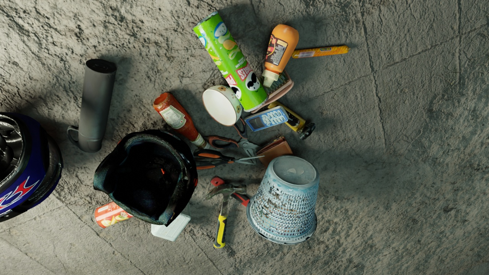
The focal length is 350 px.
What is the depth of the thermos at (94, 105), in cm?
86.7
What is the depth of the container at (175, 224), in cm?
113.5
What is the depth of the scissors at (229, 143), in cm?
103.8
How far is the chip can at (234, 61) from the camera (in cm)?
82.6
